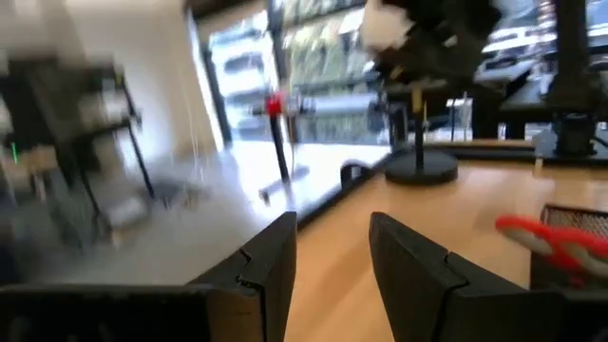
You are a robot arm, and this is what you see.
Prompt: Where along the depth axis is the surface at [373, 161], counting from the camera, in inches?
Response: 29.0 in or so.

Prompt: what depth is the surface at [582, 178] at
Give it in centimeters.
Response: Close to 53.3 cm.

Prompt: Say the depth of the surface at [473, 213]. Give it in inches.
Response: Depth: 19.5 in.

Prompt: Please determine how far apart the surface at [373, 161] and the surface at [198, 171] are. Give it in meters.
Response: That's roughly 3.693 m.

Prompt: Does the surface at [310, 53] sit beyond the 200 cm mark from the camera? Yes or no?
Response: yes

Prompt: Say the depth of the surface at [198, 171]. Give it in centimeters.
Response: Roughly 406.4 cm.

